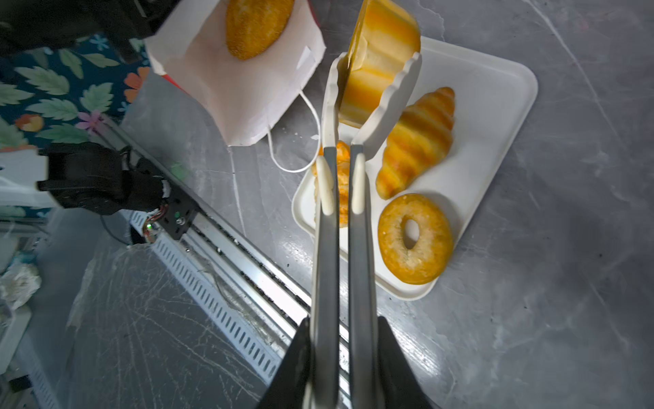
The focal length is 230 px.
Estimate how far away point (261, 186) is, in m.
0.39
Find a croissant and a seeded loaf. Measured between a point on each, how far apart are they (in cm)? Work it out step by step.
Croissant: pixel (417, 141), depth: about 26.6 cm
Seeded loaf: pixel (258, 25), depth: about 34.0 cm
Difference across the image: about 27.8 cm
Depth difference = 34.0 - 26.6 = 7.4 cm
Total distance = sqrt(difference across the image^2 + depth difference^2) = sqrt(27.8^2 + 7.4^2) = 28.8 cm
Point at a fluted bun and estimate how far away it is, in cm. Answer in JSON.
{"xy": [378, 52], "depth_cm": 14.8}
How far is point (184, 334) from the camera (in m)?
0.38
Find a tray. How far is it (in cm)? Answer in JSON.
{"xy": [495, 88], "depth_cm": 29.1}
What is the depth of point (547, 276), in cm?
24.8
